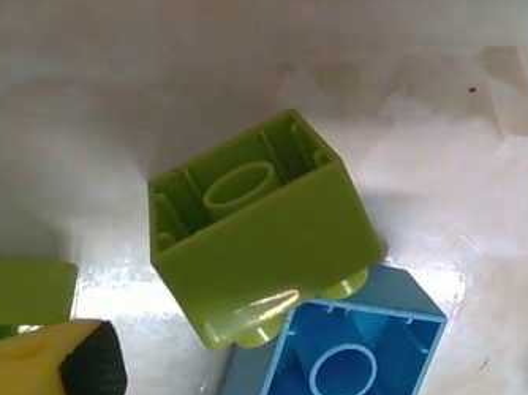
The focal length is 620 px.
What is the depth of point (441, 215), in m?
0.138
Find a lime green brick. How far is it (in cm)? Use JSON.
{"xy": [261, 228], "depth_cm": 9.2}
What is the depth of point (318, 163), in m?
0.098
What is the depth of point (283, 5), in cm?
11.6
